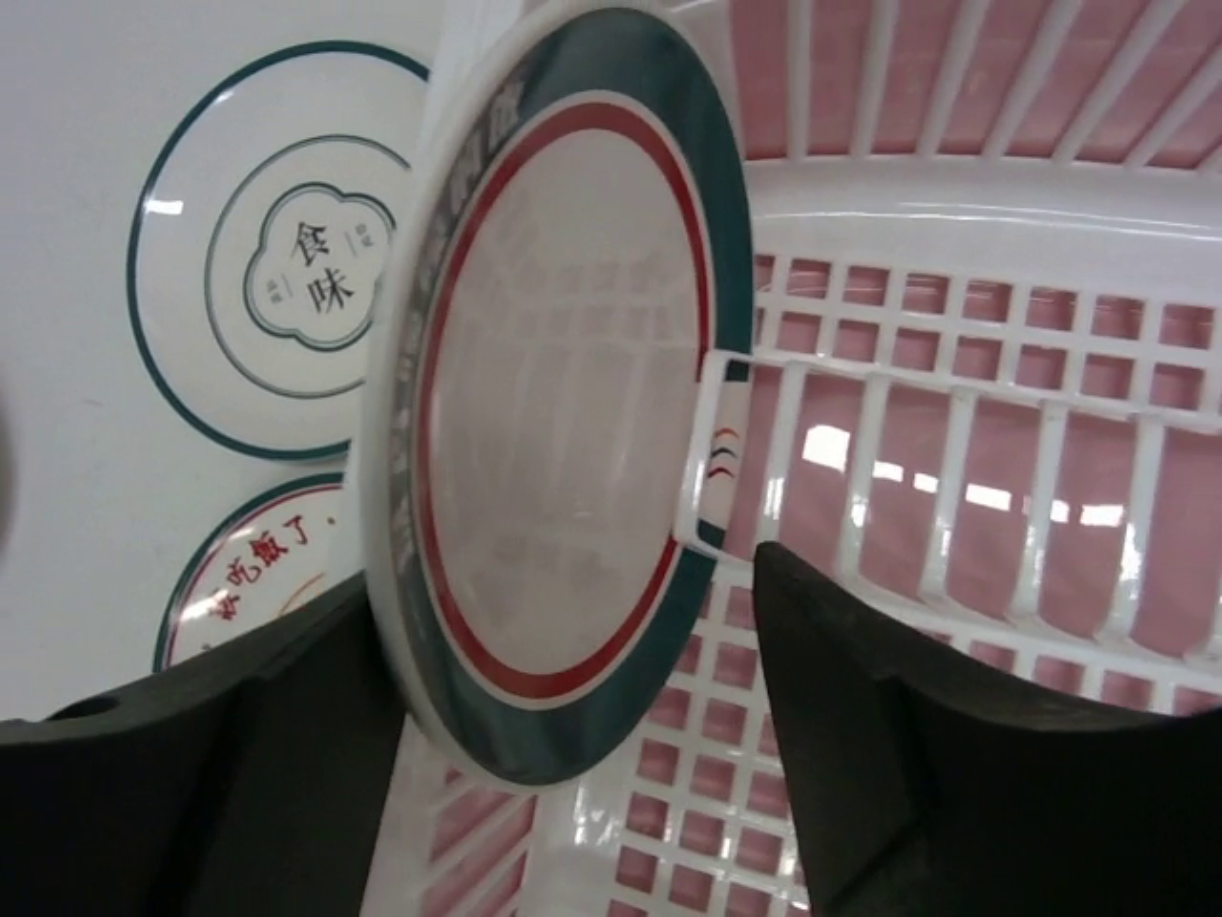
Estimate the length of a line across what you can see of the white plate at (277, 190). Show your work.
True size ≈ 17.7 cm
Edges: (216, 439), (313, 44)
Size in the image = √((313 − 216)² + (439 − 44)²) = 407 px
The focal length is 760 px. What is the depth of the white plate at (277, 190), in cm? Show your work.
Depth = focal length × true size / size in the image = 760 × 17.7 / 407 = 33.1 cm
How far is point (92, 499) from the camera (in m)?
0.35
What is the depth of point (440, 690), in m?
0.13
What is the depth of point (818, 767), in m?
0.10
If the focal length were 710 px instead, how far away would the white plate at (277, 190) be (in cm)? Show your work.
Depth = focal length × true size / size in the image = 710 × 17.7 / 407 = 30.9 cm
